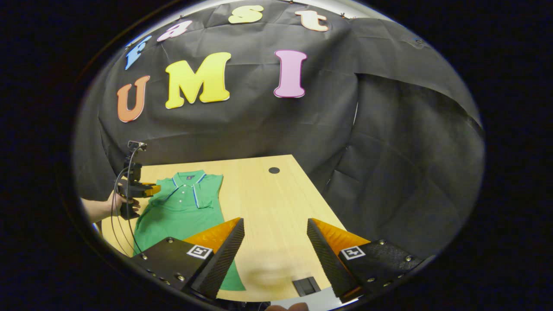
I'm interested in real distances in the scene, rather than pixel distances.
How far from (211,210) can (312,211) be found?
35.0 centimetres

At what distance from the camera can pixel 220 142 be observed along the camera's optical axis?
0.685 metres

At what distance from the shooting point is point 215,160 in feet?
2.402

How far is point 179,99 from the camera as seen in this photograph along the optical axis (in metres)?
0.504

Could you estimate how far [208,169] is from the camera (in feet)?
2.103

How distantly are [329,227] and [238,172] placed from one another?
568mm

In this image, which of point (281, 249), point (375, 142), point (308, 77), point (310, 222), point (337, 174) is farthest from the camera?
point (337, 174)

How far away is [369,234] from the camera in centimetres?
67.9

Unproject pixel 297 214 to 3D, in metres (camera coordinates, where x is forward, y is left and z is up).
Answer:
(0.421, -0.065, -0.207)

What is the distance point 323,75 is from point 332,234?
772 millimetres

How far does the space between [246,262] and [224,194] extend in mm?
310

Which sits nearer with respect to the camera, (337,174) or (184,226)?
(184,226)

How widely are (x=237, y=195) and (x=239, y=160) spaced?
28.9cm

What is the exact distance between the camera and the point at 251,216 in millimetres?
408

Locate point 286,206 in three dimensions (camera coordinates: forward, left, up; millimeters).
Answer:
(456, -31, -185)

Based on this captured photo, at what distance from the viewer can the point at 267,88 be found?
583 mm

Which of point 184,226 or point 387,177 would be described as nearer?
point 184,226

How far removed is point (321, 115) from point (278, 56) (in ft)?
1.411

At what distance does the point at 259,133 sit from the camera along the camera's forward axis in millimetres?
704

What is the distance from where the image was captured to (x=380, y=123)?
568 millimetres

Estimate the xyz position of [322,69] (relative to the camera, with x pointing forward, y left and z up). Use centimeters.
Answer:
(55.3, -23.7, 53.6)

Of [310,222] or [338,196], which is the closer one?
[310,222]

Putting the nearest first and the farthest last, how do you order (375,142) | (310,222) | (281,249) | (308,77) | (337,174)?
1. (310,222)
2. (281,249)
3. (308,77)
4. (375,142)
5. (337,174)
